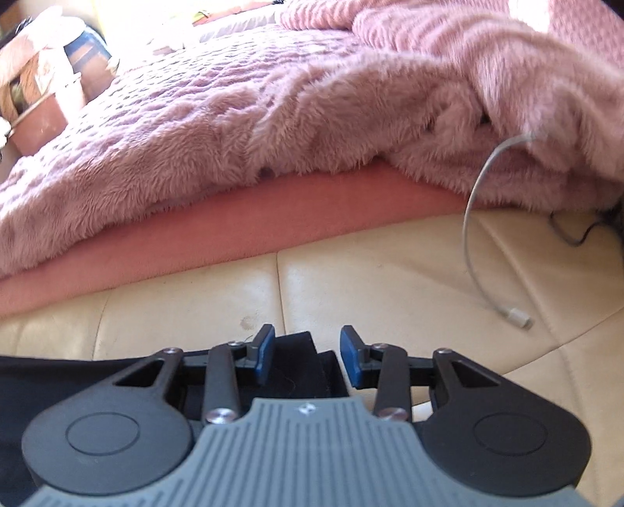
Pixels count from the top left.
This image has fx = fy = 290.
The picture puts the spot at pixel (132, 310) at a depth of 9.4 in.
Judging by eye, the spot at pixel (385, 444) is 1.8 in from the camera.
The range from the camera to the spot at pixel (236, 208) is 11.7 in.
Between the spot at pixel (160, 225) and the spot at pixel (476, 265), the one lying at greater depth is the spot at pixel (160, 225).
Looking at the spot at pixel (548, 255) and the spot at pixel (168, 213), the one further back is the spot at pixel (168, 213).
